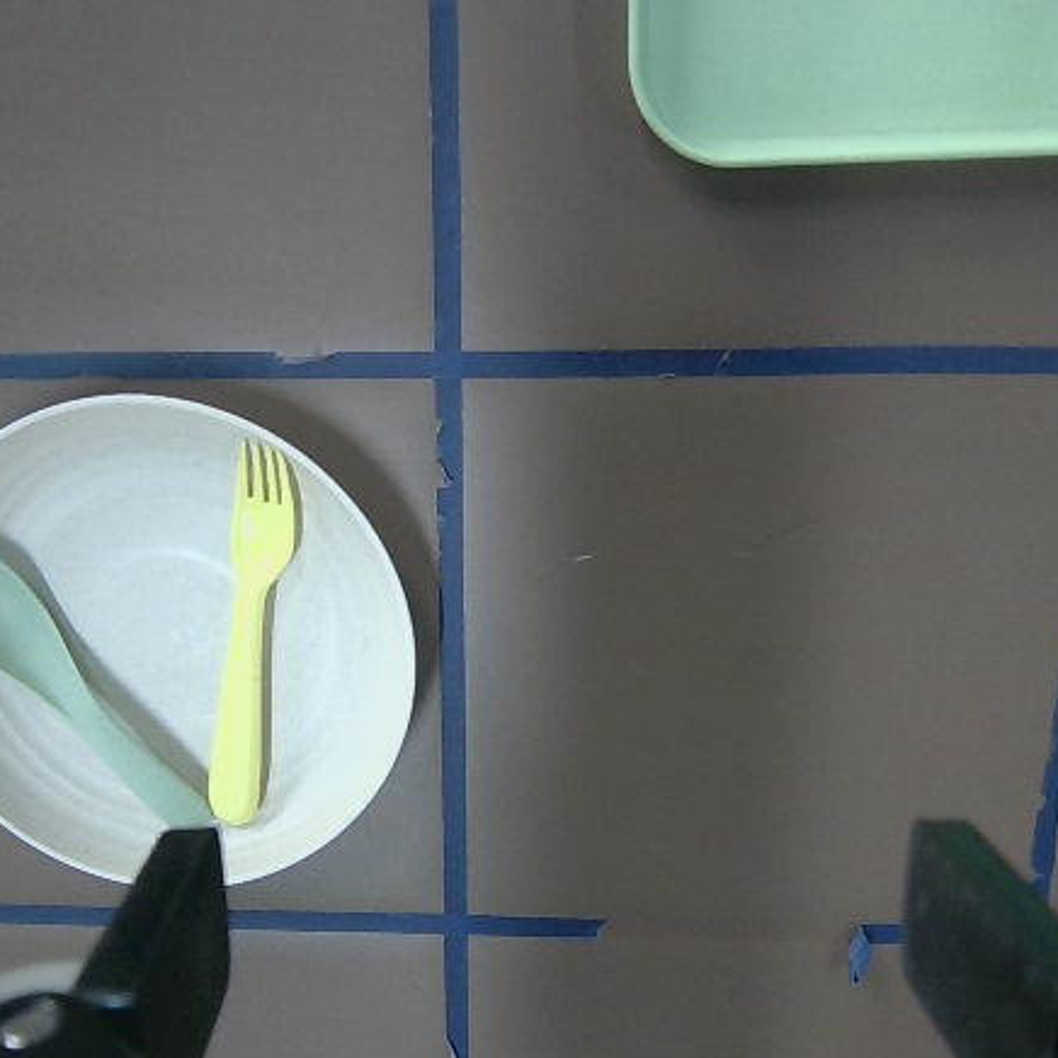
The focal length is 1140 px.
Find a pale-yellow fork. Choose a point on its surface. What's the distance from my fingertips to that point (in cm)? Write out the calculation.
Where the fingertips would meet: at (562, 854), depth ≈ 15.9 cm
Pale-yellow fork: at (248, 636), depth ≈ 43.6 cm
Ahead = object depth − fingertip depth = 43.6 − 15.9 = 27.7 cm
Right of the fingertips ≈ -10.1 cm
Down from the fingertips ≈ -1.6 cm
Straight-line distance = √(ahead² + right² + down²) = √(27.7² + (-10.1)² + (-1.6)²) = 29.5 cm
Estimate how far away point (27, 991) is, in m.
0.505
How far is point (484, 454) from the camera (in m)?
0.420
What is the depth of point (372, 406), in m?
0.418
